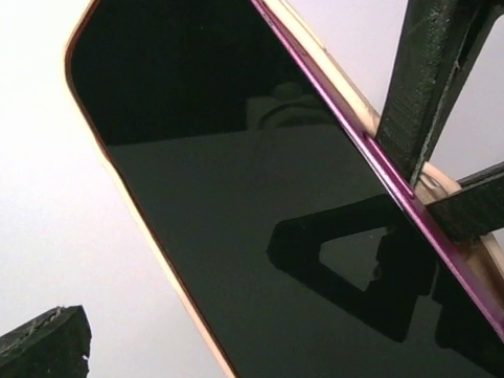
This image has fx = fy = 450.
### Tell me how far the end effector's fingertips are from the purple phone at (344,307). (Unit: centimeters)
1.9cm

